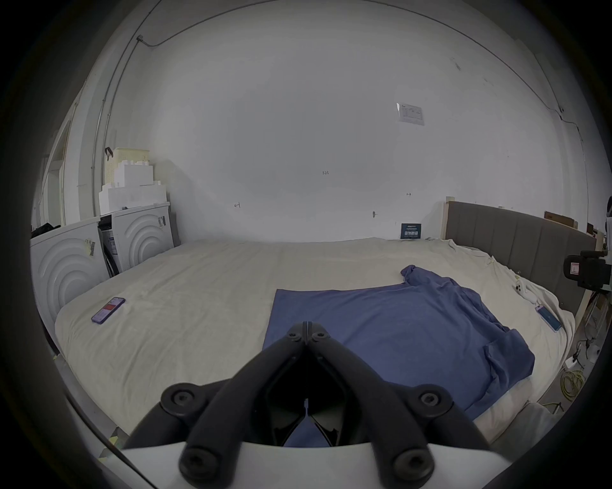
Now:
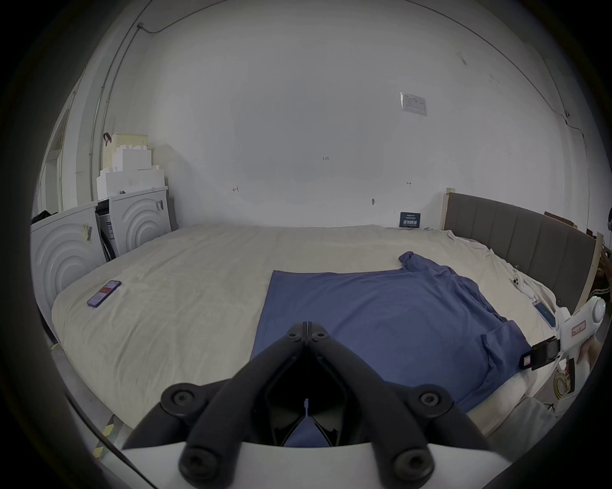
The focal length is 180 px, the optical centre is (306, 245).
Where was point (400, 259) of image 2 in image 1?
[402, 273]
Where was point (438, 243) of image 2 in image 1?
[440, 253]
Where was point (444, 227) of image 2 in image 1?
[445, 237]
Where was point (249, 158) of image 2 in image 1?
[250, 173]
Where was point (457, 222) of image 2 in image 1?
[458, 231]
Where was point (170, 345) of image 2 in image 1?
[177, 365]
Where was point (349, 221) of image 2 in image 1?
[351, 234]
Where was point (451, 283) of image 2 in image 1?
[453, 295]
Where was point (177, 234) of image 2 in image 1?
[180, 250]
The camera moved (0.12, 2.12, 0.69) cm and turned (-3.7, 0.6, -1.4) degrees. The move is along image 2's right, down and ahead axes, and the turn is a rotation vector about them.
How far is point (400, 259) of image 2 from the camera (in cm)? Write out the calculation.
Same point in image 1: (402, 273)
Lens distortion: too large to triangulate
Estimated depth ≈ 63.5 cm
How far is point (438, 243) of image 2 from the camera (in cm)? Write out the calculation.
Same point in image 1: (440, 253)
Lens distortion: too large to triangulate
Estimated depth ≈ 81.3 cm
